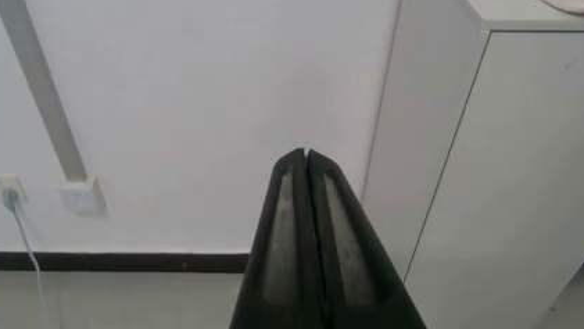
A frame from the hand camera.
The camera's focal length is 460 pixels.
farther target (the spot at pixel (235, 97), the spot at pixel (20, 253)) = the spot at pixel (20, 253)
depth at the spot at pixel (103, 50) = 0.593 metres
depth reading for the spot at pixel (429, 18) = 0.469 metres
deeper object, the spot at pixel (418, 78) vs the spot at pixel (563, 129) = the spot at pixel (418, 78)
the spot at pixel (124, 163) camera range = 0.713 metres
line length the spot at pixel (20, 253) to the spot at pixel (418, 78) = 0.777 metres
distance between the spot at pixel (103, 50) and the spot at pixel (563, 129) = 0.540 metres
